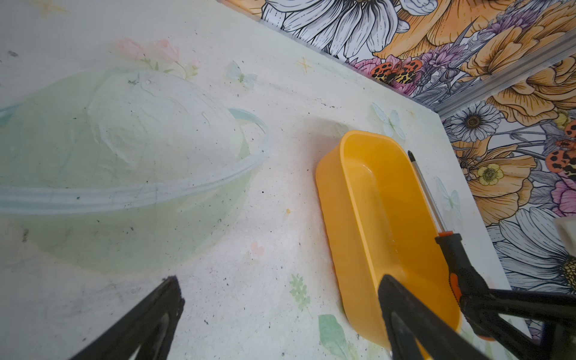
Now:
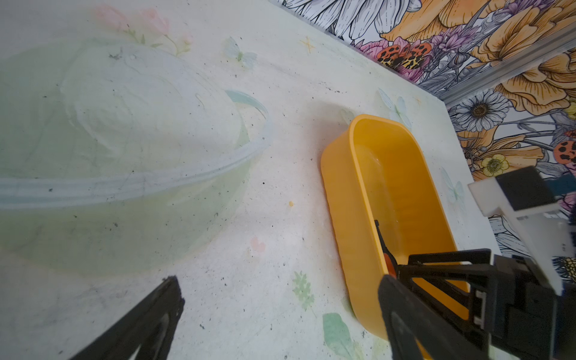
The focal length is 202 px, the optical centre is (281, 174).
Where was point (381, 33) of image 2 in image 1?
[373, 52]
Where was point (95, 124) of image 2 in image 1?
[115, 141]
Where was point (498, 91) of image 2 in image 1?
[490, 103]
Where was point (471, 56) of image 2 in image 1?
[461, 71]
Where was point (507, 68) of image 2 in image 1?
[497, 81]
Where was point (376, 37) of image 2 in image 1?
[369, 55]
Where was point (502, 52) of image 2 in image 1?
[490, 67]
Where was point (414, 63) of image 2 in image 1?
[407, 78]
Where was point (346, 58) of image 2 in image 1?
[341, 75]
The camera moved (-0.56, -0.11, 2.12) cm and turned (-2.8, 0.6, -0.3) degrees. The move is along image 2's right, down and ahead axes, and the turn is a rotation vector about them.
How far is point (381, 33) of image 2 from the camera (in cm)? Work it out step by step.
Same point in image 1: (373, 52)
Lens distortion: small, but non-square pixels can throw off triangulation
Depth by eye ~ 45.5 cm
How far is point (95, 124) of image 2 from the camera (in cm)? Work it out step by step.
Same point in image 1: (115, 141)
Lens distortion: small
With the camera's turn undone = (115, 141) rotated by (2.8, -0.6, 0.3) degrees = (110, 130)
Parallax in x = 110 - 95 = 15 px
Pixels from centre = 110 - 281 = -171 px
Depth = (focal length * move right - pixels from centre * move ahead) / parallax = (202 * (-0.56) - (-171) * 2.12) / 15 = (-113.12 - (-362.52)) / 15 = 249.4 / 15 = 16.6 cm
